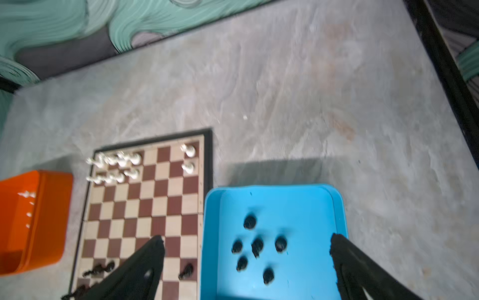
A gripper sweeps horizontally across the image from the left edge to the right edge. Which does it pass first, the white pawn at pixel 188,149 or the black pawn at pixel 268,275?
The white pawn.
If the black pawn at pixel 268,275 were turned to face the white pawn at pixel 188,149, would it be facing to the left or right in the photo?
Left.
